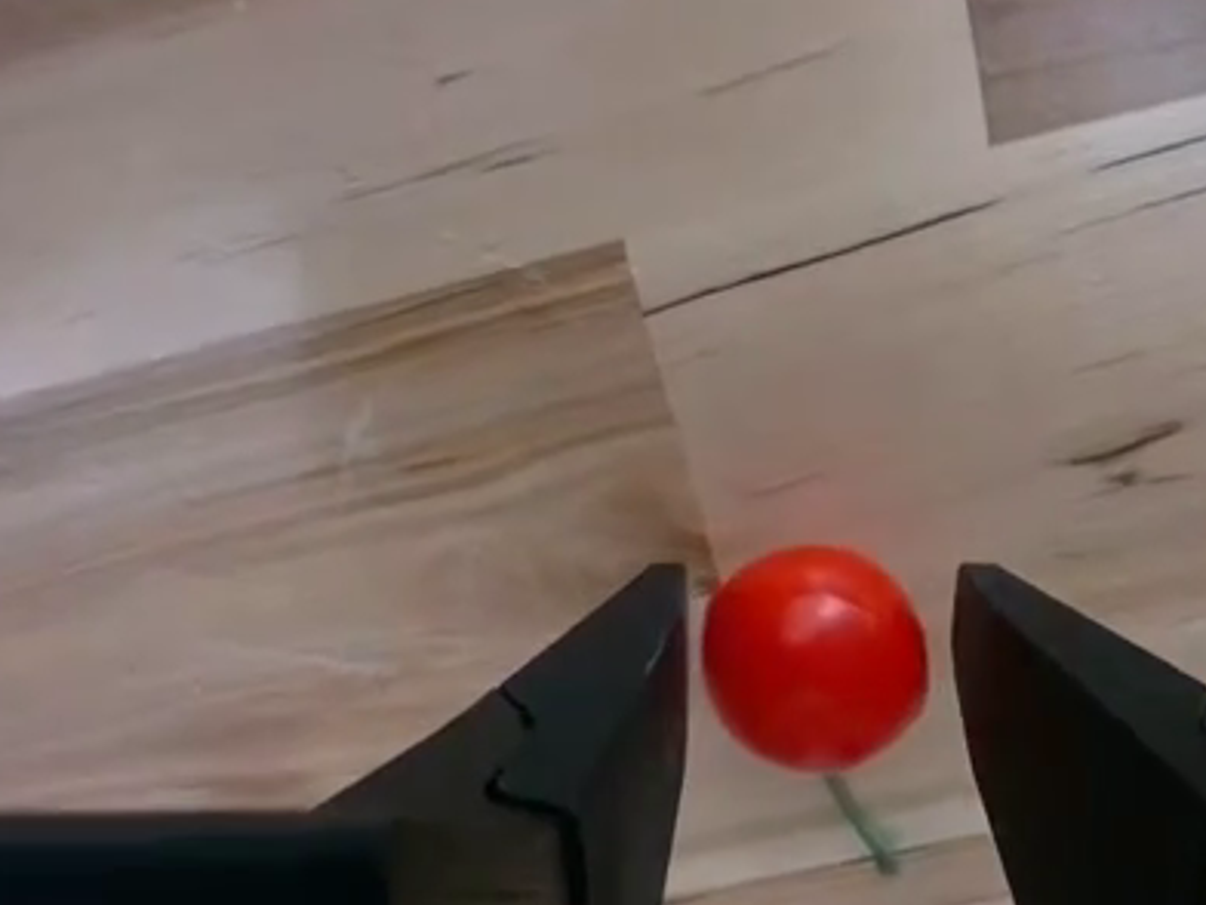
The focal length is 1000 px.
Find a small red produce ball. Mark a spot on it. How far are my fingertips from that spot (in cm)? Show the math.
Where the fingertips would meet: pixel (841, 617), depth ≈ 11.0 cm
Small red produce ball: pixel (813, 660), depth ≈ 10.7 cm
Forward = object depth − fingertip depth = 10.7 − 11.0 = -0.3 cm
Right of the fingertips ≈ -0.3 cm
Down from the fingertips ≈ 0.4 cm
Straight-line distance = √(forward² + right² + down²) = √((-0.3)² + (-0.3)² + 0.4²) = 0.6 cm
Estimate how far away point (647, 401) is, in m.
0.113
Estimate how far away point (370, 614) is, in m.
0.124
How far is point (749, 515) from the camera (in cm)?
11.8
